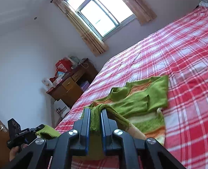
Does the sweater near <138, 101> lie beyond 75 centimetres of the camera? No.
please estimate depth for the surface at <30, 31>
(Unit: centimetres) Roughly 213.8 centimetres.
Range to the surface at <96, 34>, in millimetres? Roughly 2246 millimetres.
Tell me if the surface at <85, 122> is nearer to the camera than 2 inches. No.
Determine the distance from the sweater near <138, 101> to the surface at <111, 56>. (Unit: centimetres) Roughly 214.4 centimetres.
